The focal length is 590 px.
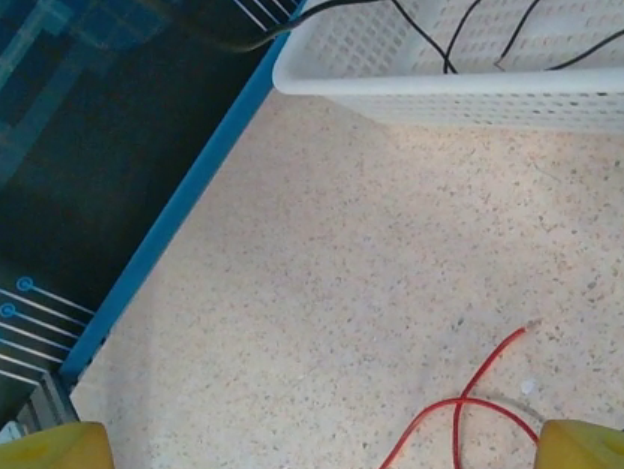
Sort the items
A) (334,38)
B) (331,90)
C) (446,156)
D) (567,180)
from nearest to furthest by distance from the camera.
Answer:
1. (567,180)
2. (331,90)
3. (446,156)
4. (334,38)

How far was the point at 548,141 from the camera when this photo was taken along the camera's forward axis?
411 mm

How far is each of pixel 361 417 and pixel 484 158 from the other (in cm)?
21.1

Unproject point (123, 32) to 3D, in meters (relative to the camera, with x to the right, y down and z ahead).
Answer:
(-0.215, -0.230, 0.665)

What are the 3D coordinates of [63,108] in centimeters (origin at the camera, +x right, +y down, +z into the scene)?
(-27.8, -14.1, 65.3)

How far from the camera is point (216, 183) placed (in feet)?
2.232

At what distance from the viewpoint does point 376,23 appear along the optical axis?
20.84 inches

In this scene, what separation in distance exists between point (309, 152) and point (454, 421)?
0.320 meters

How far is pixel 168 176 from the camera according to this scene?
0.750m

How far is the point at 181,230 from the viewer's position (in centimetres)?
68.3

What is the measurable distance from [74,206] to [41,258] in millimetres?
73

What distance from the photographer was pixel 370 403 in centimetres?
40.6

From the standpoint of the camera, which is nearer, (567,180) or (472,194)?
(567,180)

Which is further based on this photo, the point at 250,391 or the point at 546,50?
the point at 250,391

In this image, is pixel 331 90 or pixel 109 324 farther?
pixel 109 324

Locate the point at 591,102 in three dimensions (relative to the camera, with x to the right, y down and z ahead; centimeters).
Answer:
(15.6, -7.4, 32.5)

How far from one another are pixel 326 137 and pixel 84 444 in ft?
1.699

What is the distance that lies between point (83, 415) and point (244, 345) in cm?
24.4

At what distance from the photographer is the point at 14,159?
0.640 meters

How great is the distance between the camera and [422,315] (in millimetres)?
413

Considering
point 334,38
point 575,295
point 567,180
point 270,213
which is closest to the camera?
point 575,295

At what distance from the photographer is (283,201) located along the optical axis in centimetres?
58.1

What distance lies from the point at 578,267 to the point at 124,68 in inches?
21.33
